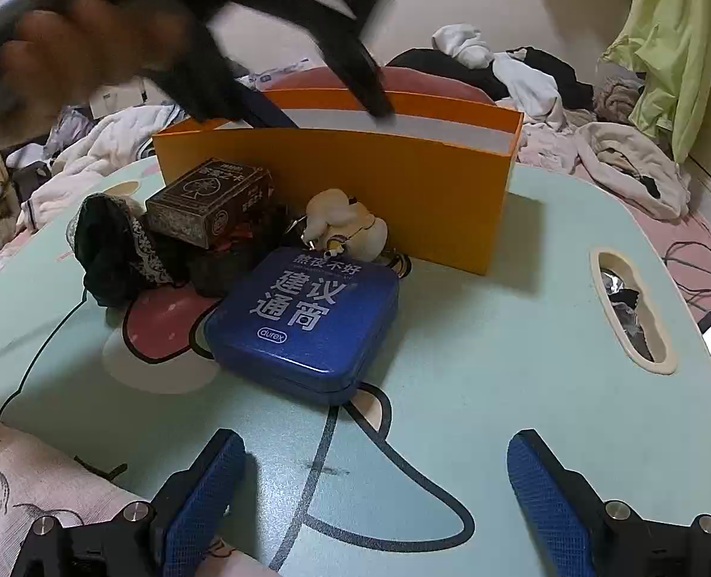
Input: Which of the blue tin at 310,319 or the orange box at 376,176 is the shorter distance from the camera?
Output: the blue tin
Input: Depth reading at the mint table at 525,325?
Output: around 0.155 metres
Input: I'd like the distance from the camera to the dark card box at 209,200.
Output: around 0.159 metres
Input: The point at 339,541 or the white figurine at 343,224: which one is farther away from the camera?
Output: the white figurine at 343,224
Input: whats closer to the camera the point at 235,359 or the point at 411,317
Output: the point at 235,359
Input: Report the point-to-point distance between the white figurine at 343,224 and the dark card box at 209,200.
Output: around 0.064 metres
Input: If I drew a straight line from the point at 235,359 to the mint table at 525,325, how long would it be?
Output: around 0.126 metres
